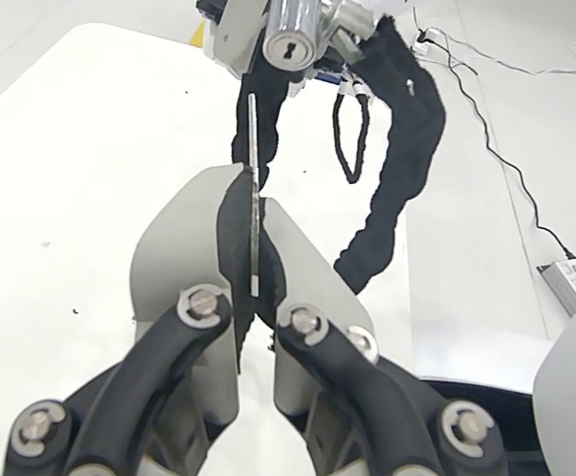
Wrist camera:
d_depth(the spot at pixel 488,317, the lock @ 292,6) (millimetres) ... 1173
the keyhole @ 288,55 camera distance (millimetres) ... 143
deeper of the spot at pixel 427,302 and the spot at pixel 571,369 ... spot at pixel 427,302
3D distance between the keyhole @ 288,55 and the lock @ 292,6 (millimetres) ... 16
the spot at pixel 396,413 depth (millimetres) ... 74
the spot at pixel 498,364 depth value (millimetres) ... 811
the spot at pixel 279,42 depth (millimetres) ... 139
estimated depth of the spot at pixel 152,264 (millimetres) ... 102
